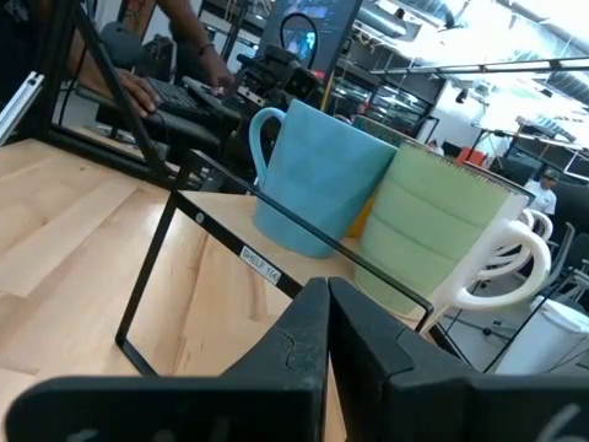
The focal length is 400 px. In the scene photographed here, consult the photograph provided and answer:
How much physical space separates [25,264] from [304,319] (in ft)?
1.312

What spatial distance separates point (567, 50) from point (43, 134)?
5760mm

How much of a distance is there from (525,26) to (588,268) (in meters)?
3.158

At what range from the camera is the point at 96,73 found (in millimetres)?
786

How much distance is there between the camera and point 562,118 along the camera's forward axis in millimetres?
4975

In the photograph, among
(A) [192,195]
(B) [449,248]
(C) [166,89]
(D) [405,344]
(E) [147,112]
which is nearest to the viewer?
(D) [405,344]

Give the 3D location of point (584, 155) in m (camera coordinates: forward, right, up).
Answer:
(4.827, 3.537, 0.799)

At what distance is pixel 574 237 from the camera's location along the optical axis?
3602mm

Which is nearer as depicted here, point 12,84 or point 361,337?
point 361,337

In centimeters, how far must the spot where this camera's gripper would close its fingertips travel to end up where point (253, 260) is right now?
16.1

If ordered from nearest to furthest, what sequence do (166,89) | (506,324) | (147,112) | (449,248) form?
(449,248) → (147,112) → (166,89) → (506,324)

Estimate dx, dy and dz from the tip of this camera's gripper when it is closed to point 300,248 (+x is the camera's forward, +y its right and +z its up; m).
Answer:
(0.182, -0.006, -0.001)

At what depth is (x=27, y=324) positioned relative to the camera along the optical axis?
12.42 inches

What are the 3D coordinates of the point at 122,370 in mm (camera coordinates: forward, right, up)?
(316, -138, -120)

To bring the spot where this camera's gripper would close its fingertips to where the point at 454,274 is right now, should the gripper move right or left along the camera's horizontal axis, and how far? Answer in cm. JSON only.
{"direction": "right", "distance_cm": 9.1}

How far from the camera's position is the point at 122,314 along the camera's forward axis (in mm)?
377

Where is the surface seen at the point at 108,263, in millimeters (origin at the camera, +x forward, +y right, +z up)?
(443, -208, -47)

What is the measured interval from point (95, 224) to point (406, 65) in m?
5.610

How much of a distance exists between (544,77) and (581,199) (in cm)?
197.4

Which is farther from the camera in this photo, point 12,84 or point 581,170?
point 581,170

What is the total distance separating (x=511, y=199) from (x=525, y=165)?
5.523m

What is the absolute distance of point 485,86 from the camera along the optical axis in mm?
5208

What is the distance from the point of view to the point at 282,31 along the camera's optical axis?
1.224 metres

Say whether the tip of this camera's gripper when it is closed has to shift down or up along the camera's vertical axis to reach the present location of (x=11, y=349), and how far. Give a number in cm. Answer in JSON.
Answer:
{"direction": "down", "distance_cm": 7.5}

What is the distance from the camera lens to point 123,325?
341mm

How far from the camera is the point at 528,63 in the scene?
16.099 feet
